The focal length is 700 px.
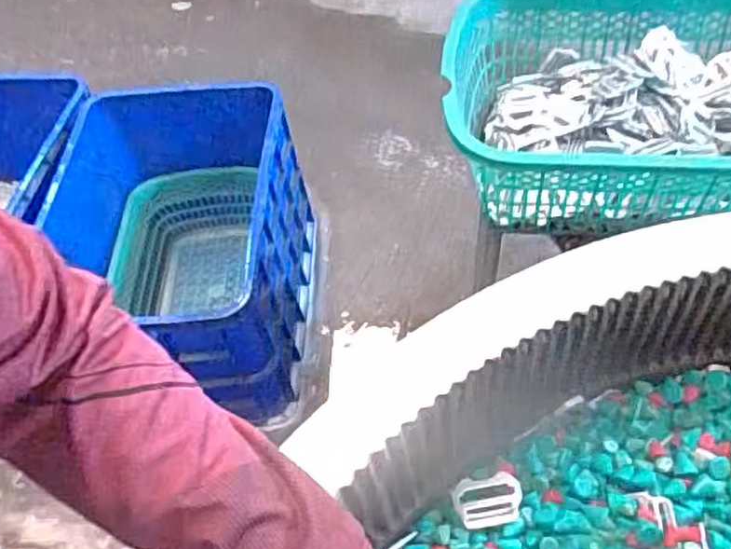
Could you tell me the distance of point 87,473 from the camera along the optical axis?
31.6 cm

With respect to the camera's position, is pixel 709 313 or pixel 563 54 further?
pixel 563 54

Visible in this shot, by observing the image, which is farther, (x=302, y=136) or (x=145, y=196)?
(x=302, y=136)

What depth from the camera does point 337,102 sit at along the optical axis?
7.628 feet

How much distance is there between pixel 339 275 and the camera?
1.736m

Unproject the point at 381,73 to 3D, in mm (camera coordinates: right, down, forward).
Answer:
(54, -632, 2270)

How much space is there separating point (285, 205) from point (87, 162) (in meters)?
0.461

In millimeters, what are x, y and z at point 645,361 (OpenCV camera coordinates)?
(260, 80, 630)

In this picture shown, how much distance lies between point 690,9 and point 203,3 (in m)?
2.116

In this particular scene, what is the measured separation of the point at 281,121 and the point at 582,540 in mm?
1223

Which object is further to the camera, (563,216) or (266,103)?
(266,103)

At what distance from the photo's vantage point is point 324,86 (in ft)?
7.659

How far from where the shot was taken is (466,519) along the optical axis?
57.1 centimetres

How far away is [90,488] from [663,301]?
0.444m

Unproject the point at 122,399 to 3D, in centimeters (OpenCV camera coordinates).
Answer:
(-10.4, 5.4, 31.2)

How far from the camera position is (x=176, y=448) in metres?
0.320

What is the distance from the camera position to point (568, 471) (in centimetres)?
58.8

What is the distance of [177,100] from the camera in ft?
5.161

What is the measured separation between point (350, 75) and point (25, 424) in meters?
2.121

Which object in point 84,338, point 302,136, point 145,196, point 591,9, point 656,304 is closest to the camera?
point 84,338

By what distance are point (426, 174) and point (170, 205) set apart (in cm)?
63.3

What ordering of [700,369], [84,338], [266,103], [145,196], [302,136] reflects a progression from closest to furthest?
[84,338], [700,369], [266,103], [145,196], [302,136]

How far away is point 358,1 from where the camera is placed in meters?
2.415
